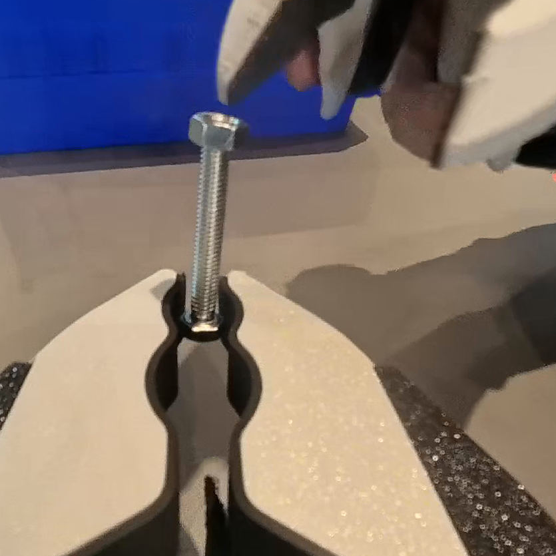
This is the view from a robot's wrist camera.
Please report the distance between the lens and the spot at (398, 56). (Unit: cm) Roughly is fine.
Approx. 20 centimeters
So how far away from us is the spot at (446, 189) in this picture (cm)? Roughly is fine.
Approx. 37 centimeters
For the log: distance between the spot at (95, 355) and the spot at (448, 303) (cm)? Roughly is fine.
Approx. 22 centimeters
Looking at this photo, what's the depth of the spot at (505, 257) (cm)? Roughly is fine.
Approx. 32 centimeters
Who is nearer to the camera, the spot at (448, 303) or the spot at (95, 355)?
The spot at (95, 355)
